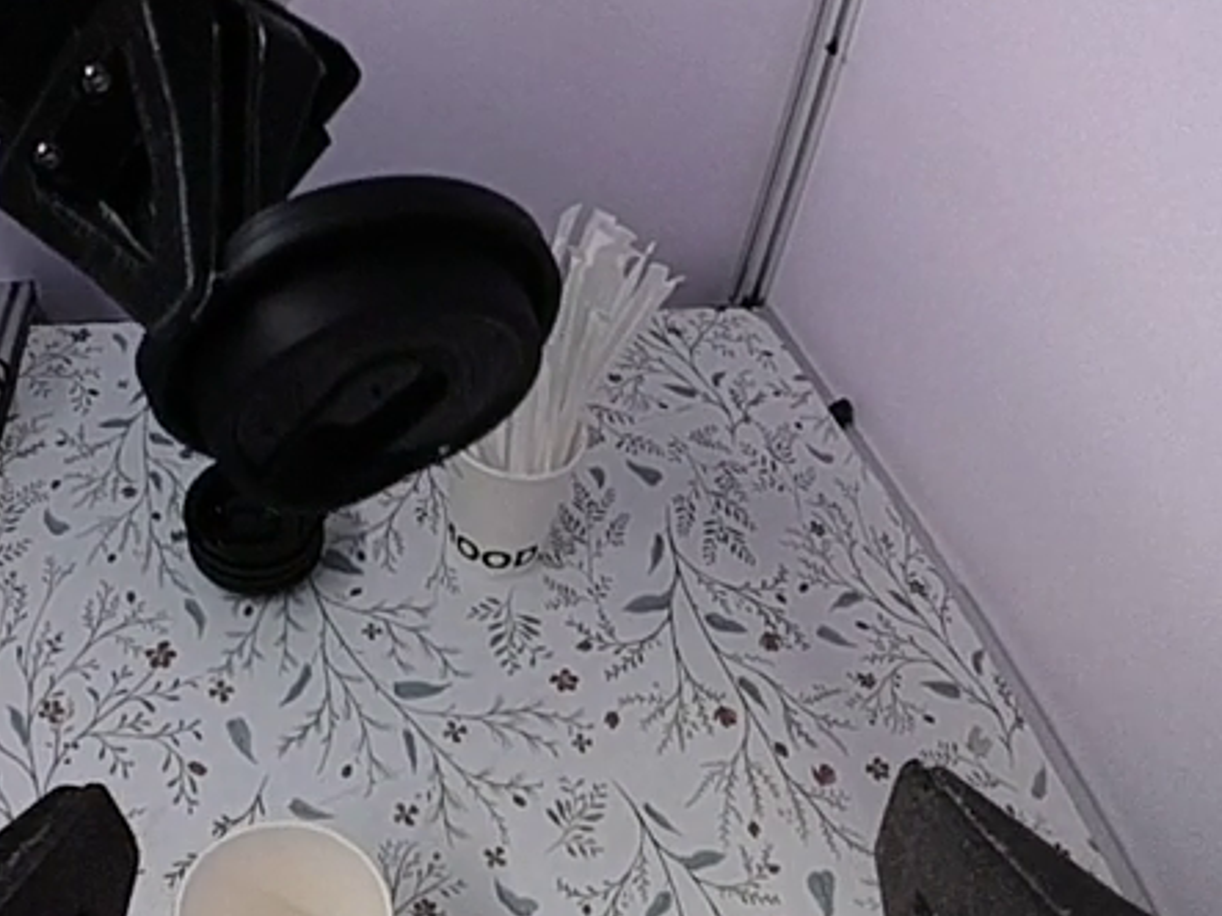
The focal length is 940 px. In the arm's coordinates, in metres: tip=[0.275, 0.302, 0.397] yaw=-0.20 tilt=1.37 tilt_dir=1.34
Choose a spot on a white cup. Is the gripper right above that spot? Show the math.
White cup: at (282, 906)
Going straight down, the gripper lands: below the picture
Offset right in the picture ≈ -0.056 m
Offset up in the picture ≈ 0.116 m
Picture right, in the arm's axes = (cos(yaw), sin(yaw)) = (cos(-0.20), sin(-0.20)) = (0.980, -0.199)
Picture up, in the arm's axes = (-sin(yaw), cos(yaw)) = (0.199, 0.980)
Move = offset right × picture right + offset up × picture up = -0.056 × (0.980, -0.199) + 0.116 × (0.199, 0.980) = (-0.032, 0.125) m
Goal = tip + move = (0.275, 0.302) + (-0.032, 0.125) = (0.243, 0.427) m
Distance to move = √((-0.032)² + 0.125²) = 0.129 m
Lined up (within 0.02 m)? 0.129 ≥ 0.02, so no
